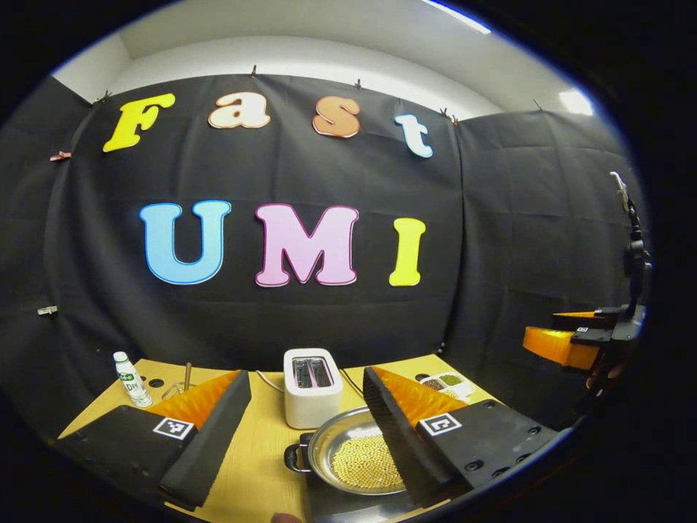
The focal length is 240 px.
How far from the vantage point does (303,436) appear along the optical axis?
0.348 meters

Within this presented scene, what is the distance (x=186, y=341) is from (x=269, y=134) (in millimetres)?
948

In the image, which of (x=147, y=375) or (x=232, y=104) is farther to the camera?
(x=232, y=104)

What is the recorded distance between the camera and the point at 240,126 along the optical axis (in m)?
0.673

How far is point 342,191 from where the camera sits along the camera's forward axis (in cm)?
84.6

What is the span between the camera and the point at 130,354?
0.536 metres

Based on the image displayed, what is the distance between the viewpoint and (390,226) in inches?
36.11

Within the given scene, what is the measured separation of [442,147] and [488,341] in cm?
108.7

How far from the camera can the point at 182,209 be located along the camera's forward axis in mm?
623

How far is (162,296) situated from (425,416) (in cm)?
86.6

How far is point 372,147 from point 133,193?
976 mm

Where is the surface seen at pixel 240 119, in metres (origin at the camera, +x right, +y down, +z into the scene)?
(-0.374, -0.628, 0.662)

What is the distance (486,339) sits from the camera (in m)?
0.917

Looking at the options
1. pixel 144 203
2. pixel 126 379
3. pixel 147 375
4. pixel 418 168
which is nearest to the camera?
pixel 126 379

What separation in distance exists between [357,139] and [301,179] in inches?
13.37

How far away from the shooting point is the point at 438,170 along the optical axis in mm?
996

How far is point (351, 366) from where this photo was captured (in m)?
0.892

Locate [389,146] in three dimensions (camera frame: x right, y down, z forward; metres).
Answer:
(0.207, -0.574, 0.911)

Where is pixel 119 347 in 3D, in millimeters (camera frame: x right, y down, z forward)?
(-878, 398, 513)

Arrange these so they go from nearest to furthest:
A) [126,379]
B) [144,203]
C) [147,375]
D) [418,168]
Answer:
1. [126,379]
2. [147,375]
3. [144,203]
4. [418,168]

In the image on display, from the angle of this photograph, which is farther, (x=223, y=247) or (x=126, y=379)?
(x=223, y=247)

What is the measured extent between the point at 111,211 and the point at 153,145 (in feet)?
1.088
